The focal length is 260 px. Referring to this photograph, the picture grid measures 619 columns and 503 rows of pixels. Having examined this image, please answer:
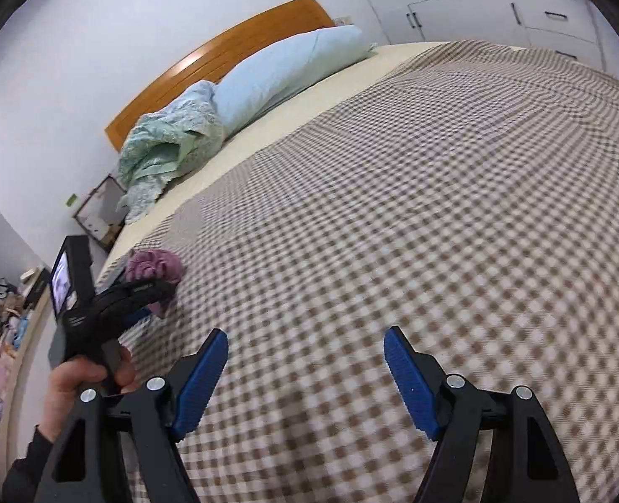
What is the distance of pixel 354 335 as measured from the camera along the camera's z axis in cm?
16.7

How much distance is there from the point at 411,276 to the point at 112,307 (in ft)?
0.899

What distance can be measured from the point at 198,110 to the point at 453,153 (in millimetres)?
939

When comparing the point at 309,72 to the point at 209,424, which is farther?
the point at 309,72

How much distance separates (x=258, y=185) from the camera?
1.395ft

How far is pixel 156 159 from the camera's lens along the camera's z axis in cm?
84.4

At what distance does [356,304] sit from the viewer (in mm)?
184

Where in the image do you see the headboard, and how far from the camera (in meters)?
(224, 52), 1.270 meters

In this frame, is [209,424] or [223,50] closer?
[209,424]

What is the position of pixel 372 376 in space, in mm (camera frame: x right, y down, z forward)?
(39, 76, 142)

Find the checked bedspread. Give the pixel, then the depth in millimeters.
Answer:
[434, 236], 189 millimeters

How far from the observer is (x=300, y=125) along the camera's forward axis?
0.594 m

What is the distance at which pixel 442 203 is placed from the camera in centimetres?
20.7

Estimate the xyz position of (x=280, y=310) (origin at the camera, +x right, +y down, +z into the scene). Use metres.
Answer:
(-0.025, 0.050, 0.214)

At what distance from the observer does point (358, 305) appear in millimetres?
182

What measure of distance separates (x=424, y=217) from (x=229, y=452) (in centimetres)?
24.6

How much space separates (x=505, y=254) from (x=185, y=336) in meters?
0.312

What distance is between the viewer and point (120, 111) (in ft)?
4.155

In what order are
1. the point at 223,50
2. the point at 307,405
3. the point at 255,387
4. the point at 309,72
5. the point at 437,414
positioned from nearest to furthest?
the point at 437,414 → the point at 307,405 → the point at 255,387 → the point at 309,72 → the point at 223,50
